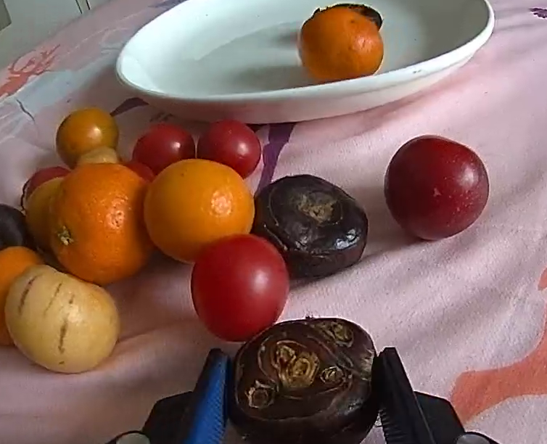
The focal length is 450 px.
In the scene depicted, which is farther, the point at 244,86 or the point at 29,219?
the point at 244,86

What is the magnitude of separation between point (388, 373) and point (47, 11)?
5.197 feet

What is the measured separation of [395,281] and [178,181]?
0.265 ft

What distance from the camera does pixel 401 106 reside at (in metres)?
0.232

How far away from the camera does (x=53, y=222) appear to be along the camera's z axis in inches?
5.94

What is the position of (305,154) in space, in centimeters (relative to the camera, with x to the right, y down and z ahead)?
(1.5, -3.3, 21.5)

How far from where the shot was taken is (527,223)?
0.157 m

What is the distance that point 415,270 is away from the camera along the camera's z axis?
15.2cm

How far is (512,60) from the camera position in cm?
25.7

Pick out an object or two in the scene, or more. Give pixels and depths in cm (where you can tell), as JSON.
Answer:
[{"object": "plate", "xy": [214, 43], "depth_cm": 33.6}, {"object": "yellow fruit", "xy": [60, 327], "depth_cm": 12.5}, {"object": "dark brown water chestnut", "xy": [302, 392]}, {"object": "orange", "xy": [341, 43], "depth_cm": 21.9}]

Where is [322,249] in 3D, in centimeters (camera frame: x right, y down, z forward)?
(1.6, 0.9, 14.8)

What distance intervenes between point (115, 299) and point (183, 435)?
0.334ft

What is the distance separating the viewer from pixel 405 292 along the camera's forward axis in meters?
0.147

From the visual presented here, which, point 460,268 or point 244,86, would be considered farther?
point 244,86

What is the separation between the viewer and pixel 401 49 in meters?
0.273

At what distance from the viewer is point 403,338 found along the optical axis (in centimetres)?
13.5

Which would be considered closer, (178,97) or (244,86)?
(178,97)
